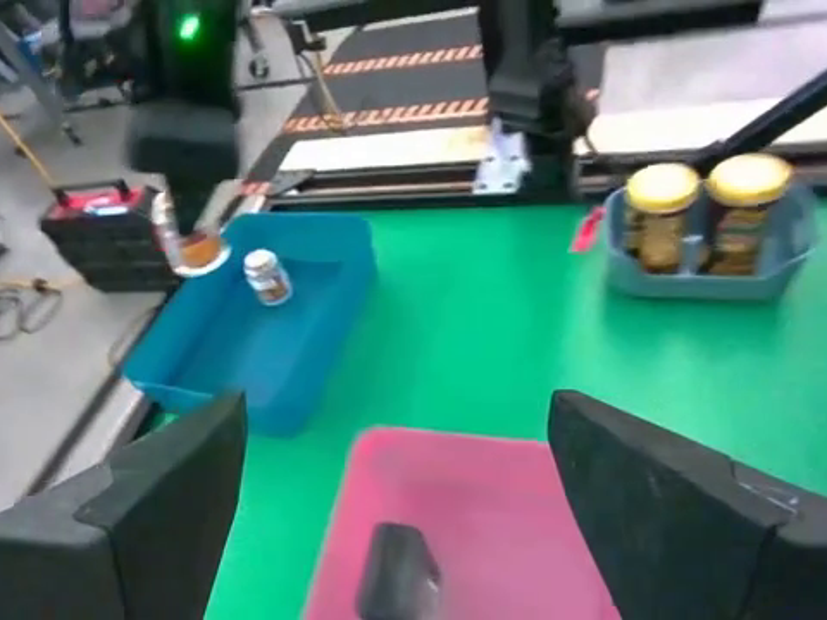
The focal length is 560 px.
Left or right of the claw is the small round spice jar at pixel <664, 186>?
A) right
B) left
A)

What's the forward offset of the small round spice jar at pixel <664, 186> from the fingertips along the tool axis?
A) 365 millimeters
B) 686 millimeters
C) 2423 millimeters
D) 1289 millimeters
A)

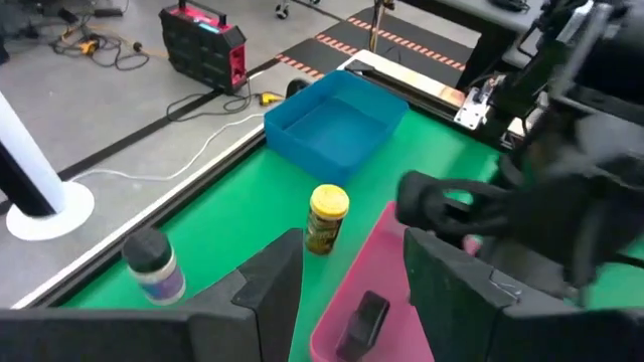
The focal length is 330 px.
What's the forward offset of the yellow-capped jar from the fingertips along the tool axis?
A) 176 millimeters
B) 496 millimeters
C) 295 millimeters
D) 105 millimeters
C)

